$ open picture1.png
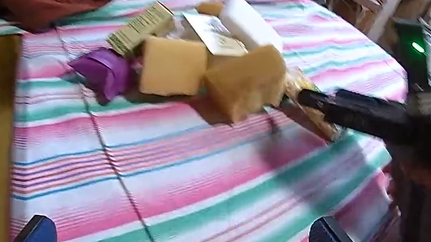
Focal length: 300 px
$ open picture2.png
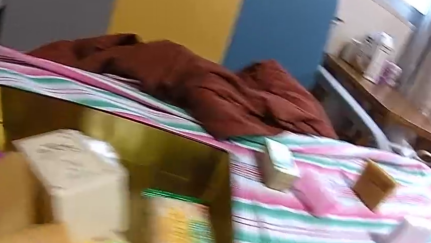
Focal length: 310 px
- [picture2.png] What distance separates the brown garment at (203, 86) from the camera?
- around 0.432 m
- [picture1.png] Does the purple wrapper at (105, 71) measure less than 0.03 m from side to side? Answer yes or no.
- no
